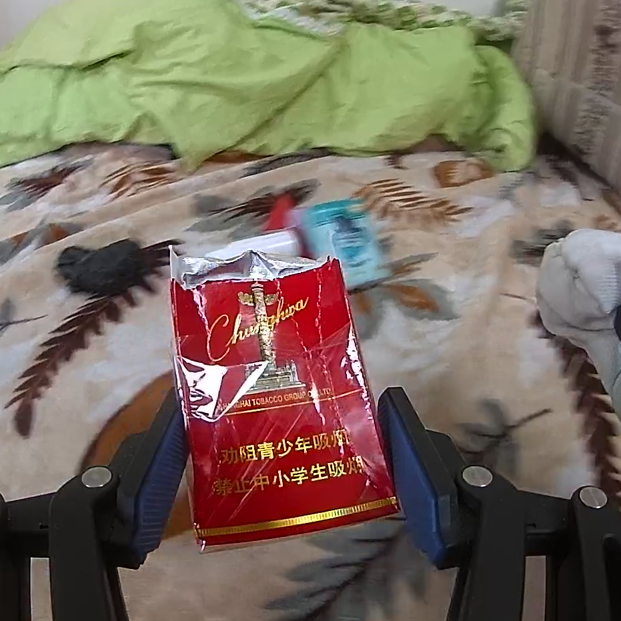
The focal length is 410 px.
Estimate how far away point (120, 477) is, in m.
0.075
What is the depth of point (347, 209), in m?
0.343
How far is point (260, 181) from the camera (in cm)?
51.9
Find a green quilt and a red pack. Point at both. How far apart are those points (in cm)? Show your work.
Green quilt: pixel (265, 58), depth: about 58.2 cm
Red pack: pixel (283, 437), depth: about 10.1 cm
Offset in the image plane: about 41.0 cm
Depth offset = 58.2 - 10.1 = 48.1 cm
Total distance = sqrt(offset in the image plane^2 + depth offset^2) = sqrt(41.0^2 + 48.1^2) = 63.2 cm
